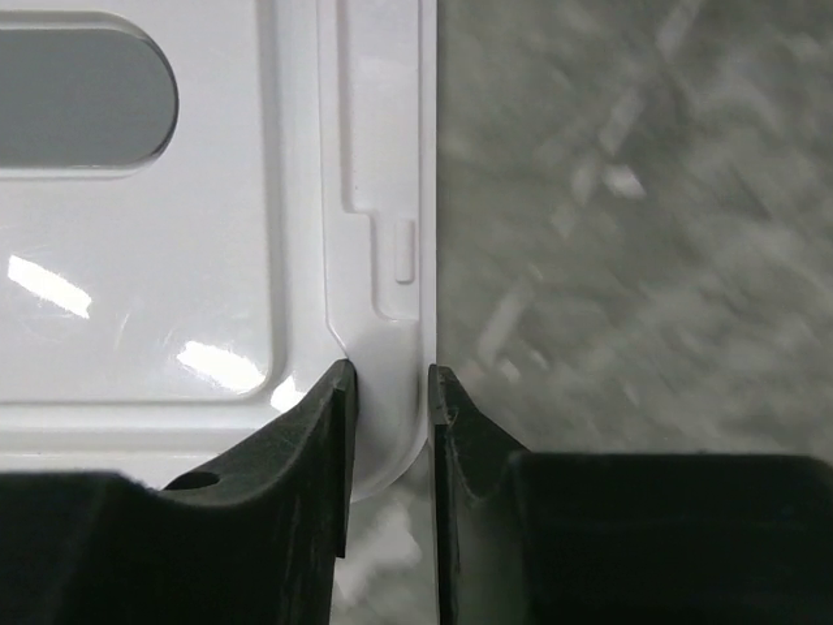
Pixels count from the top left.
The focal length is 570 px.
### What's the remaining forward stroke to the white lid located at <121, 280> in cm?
approximately 2.5 centimeters

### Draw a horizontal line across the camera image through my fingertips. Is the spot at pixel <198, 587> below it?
yes

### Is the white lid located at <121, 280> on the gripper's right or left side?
left

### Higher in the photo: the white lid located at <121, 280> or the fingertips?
the white lid located at <121, 280>

